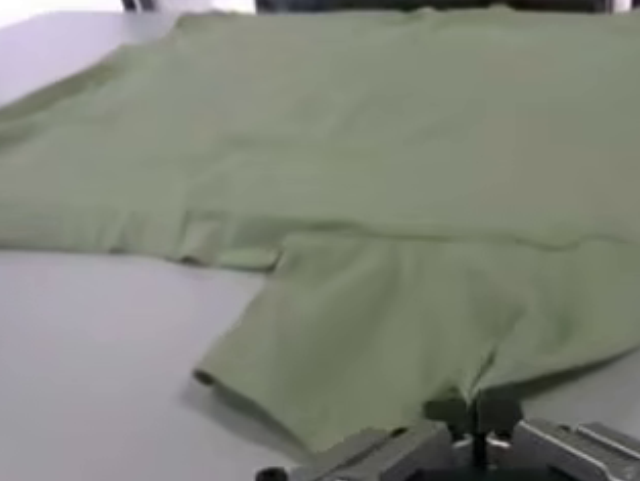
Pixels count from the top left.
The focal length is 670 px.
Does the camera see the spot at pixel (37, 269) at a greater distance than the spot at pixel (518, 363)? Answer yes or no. Yes
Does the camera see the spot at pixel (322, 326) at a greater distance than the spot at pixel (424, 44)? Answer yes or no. No
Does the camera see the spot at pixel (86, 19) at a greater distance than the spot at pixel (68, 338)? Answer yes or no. Yes
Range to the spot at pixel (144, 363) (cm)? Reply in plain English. The image puts the spot at pixel (144, 363) at a depth of 29.3 cm.
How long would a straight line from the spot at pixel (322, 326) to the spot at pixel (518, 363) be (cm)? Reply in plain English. The distance from the spot at pixel (322, 326) to the spot at pixel (518, 363) is 7.6 cm.
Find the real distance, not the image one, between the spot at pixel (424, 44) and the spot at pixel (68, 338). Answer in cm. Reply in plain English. From the spot at pixel (424, 44) to the spot at pixel (68, 338) it is 40.7 cm.
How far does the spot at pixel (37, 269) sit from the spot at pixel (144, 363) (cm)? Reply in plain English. A straight line from the spot at pixel (144, 363) to the spot at pixel (37, 269) would be 11.3 cm long.
